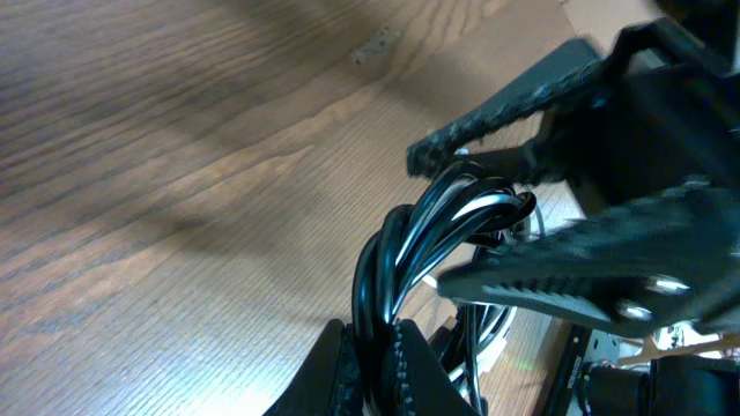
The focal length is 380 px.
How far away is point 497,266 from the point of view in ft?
0.375

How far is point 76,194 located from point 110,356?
0.308 ft

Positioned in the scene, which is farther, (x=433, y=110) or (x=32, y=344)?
(x=433, y=110)

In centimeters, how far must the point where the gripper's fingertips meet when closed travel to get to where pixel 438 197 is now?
4.6

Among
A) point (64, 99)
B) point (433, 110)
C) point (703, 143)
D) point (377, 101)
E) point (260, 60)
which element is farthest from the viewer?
point (433, 110)

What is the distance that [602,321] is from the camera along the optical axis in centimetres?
12.8

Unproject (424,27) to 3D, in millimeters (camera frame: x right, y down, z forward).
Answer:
(61, -214, 441)

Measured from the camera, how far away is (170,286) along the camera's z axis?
0.233m

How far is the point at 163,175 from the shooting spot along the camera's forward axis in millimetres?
243

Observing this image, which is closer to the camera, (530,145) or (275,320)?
(530,145)

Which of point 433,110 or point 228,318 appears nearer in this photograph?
point 228,318

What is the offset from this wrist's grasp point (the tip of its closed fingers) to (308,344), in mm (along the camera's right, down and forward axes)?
(-47, 68, 183)

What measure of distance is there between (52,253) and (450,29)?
1.499ft

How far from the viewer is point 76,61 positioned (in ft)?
0.743

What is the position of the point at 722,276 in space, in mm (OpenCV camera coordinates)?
(87, 17, 93)

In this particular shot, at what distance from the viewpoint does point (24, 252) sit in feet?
0.642

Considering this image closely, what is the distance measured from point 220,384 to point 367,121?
0.245 metres

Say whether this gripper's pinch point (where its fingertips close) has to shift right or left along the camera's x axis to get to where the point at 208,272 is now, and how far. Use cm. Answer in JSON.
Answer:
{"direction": "left", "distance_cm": 10.8}

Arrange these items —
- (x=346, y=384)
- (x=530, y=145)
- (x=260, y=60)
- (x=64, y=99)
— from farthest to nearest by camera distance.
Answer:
(x=260, y=60) → (x=64, y=99) → (x=530, y=145) → (x=346, y=384)

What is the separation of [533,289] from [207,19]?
0.294 m

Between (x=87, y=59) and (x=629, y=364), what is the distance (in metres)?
0.604

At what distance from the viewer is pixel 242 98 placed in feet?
0.939

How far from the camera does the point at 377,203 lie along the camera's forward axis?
0.344m

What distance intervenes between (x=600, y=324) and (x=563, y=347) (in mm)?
406

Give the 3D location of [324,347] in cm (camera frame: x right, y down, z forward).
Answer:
(-1.0, 2.9, 7.7)

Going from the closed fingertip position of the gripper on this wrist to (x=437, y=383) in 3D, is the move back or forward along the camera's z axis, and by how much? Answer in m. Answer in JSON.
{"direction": "back", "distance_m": 0.031}

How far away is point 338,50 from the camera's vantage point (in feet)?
1.159
